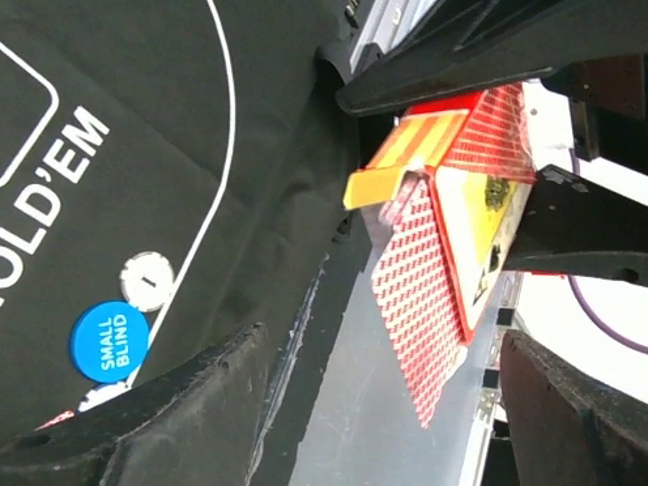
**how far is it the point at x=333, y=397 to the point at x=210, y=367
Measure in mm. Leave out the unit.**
458

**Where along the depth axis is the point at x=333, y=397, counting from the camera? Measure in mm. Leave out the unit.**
549

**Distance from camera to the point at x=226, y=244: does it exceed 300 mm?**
Yes.

